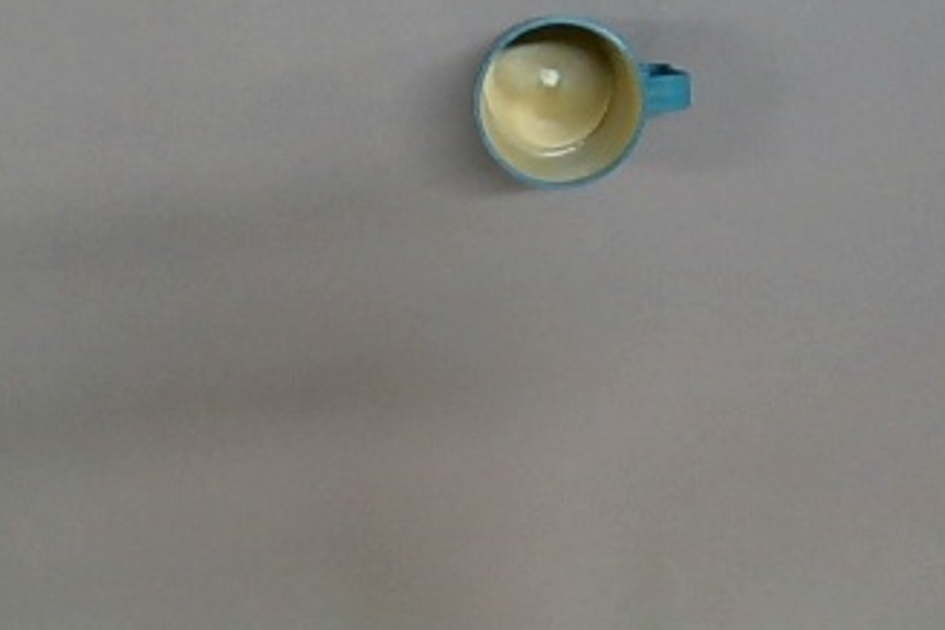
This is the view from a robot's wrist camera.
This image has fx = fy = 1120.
Query: Tell me how far it is between the cup at x=570, y=99 and the handle at x=666, y=85. A rough figure will do.
Result: 6 cm
Query: I'm curious how wide the cup at x=570, y=99 is.
[A] 10 cm [B] 5 cm [C] 3 cm [D] 1 cm
Result: [A] 10 cm
Query: What depth would a depth sensor at the camera report for the cup at x=570, y=99?
[A] 62 cm [B] 90 cm
Result: [A] 62 cm
Query: Estimate the distance between the camera and the handle at x=666, y=85.
[A] 59 cm [B] 27 cm
Result: [A] 59 cm
